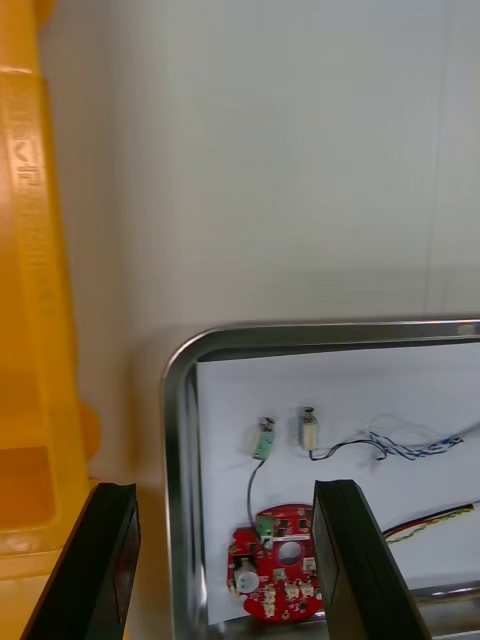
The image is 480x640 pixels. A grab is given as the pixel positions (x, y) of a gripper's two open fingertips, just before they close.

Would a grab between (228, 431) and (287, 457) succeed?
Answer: Yes

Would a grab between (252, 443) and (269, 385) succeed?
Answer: No

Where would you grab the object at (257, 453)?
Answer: [[240, 428], [285, 439]]

